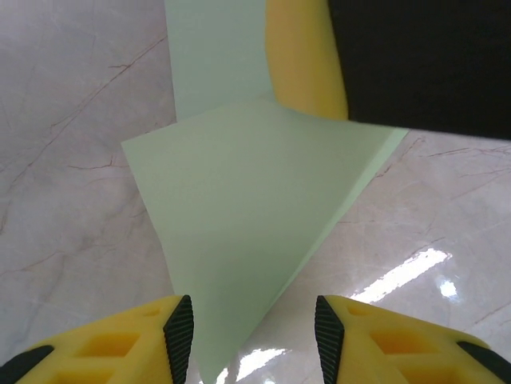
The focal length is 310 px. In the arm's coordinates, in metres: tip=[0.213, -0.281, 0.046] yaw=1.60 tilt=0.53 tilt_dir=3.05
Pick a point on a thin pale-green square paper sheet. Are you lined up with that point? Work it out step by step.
Thin pale-green square paper sheet: pixel (247, 183)
Going straight down, the gripper lands at: (247, 287)
Offset right in the picture ≈ 0.000 m
Offset up in the picture ≈ 0.042 m
Picture right, in the arm's axes = (cos(yaw), sin(yaw)) = (cos(1.60), sin(1.60)) = (-0.029, 1.000)
Picture up, in the arm's axes = (-sin(yaw), cos(yaw)) = (-1.000, -0.029)
Move = offset right · picture right + offset up · picture up = 0.000 · (-0.029, 1.000) + 0.042 · (-1.000, -0.029) = (-0.042, -0.001) m
Target = tip + move = (0.213, -0.281) + (-0.042, -0.001) = (0.171, -0.282) m
Distance to move = √((-0.042)² + (-0.001)²) = 0.042 m
Lined up (within 0.02 m)? 0.042 ≥ 0.02, so no
